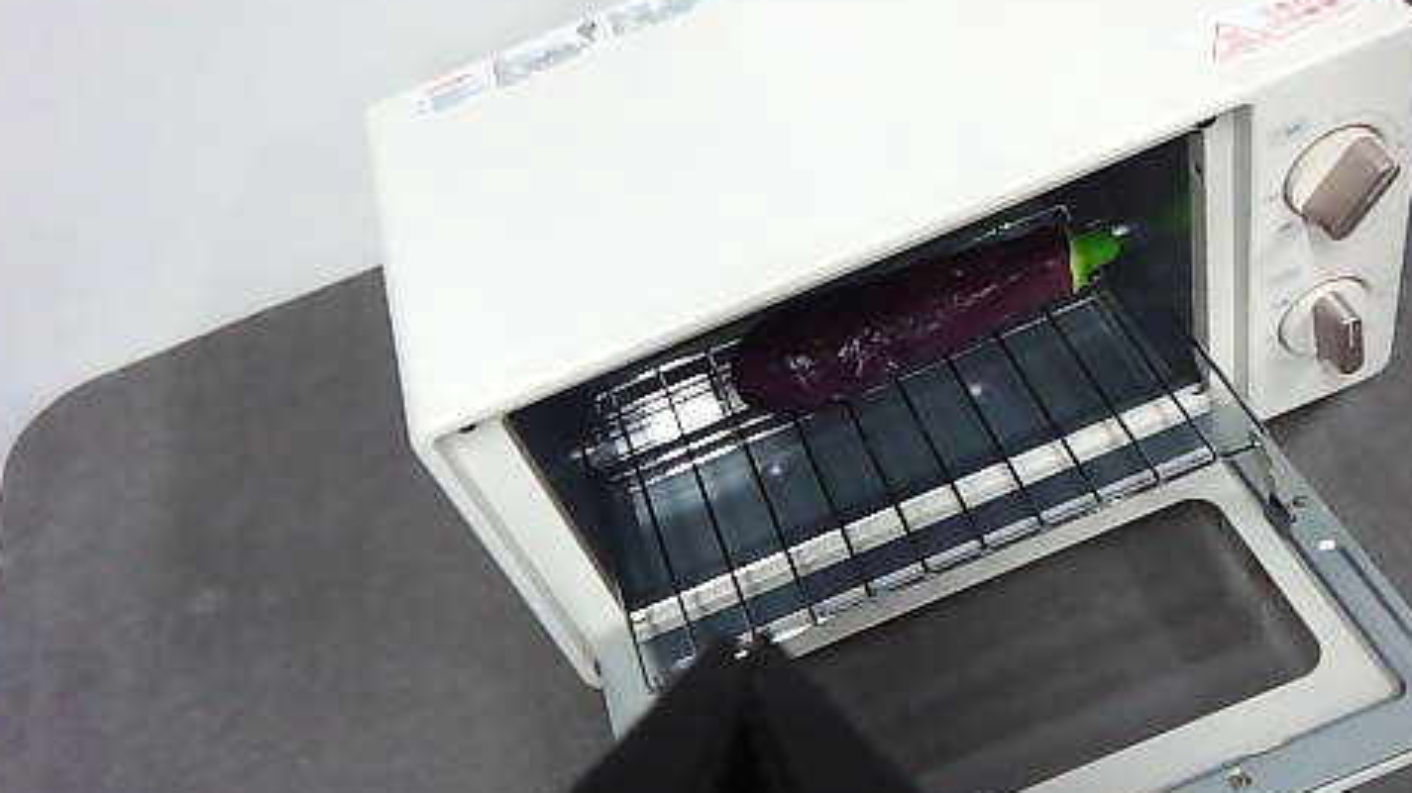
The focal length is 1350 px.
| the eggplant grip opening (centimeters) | 3.9 |
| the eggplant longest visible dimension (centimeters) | 17.0 |
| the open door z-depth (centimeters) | 54.3 |
